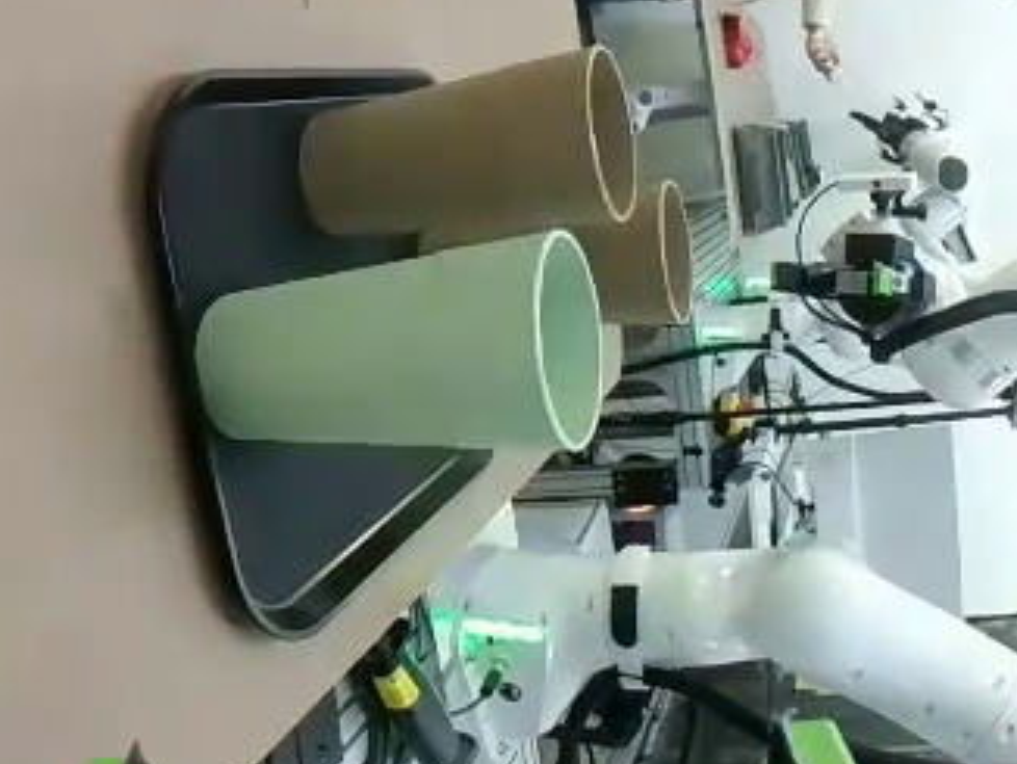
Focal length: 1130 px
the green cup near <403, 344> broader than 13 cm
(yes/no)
no
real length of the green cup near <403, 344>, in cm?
17.2
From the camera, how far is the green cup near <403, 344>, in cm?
42.3
